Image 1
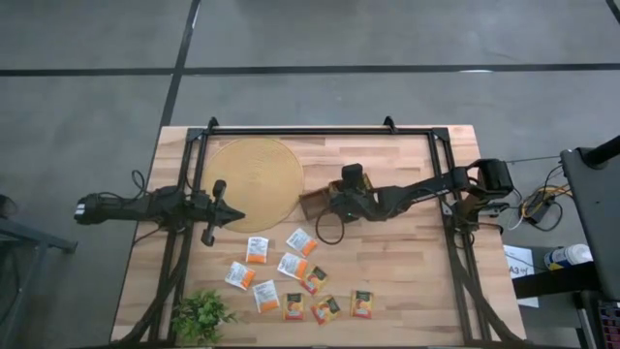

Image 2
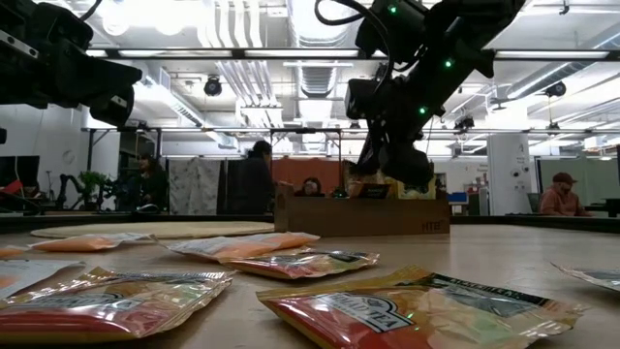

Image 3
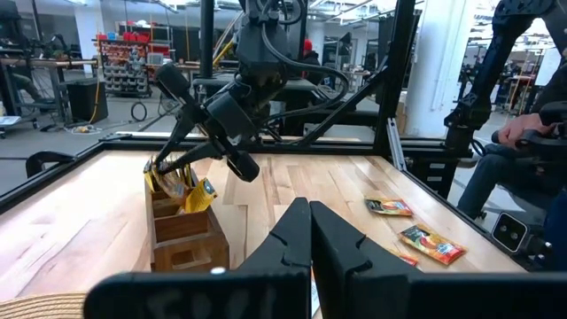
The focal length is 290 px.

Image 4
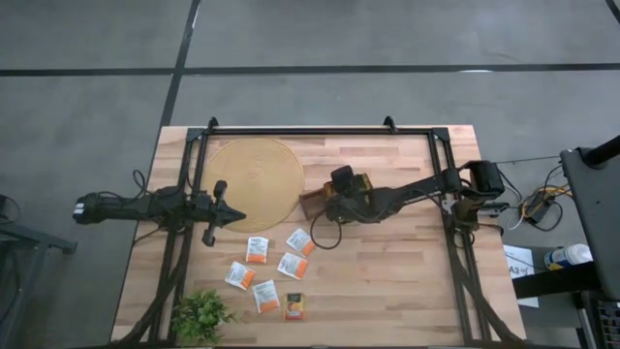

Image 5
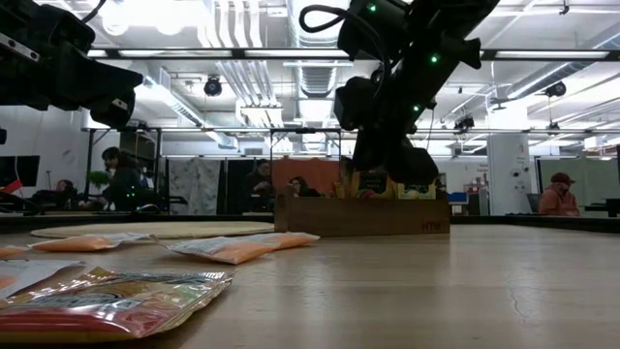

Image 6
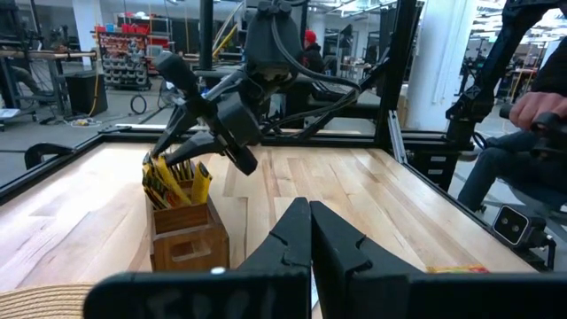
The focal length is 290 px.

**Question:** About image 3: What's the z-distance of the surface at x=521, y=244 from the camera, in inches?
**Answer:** 17.7

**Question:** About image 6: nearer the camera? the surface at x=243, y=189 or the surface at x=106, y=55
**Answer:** surface at x=243, y=189

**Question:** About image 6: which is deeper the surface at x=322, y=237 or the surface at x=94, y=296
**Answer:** surface at x=322, y=237

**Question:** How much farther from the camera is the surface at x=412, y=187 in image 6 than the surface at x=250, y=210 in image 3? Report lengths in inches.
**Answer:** 4.4

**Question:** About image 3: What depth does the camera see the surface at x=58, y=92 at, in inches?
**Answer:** 141.8

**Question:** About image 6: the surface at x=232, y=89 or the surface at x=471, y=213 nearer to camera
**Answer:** surface at x=232, y=89

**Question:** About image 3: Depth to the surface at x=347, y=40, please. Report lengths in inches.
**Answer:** 170.3

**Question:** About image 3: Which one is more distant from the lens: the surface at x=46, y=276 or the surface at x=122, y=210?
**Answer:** surface at x=122, y=210

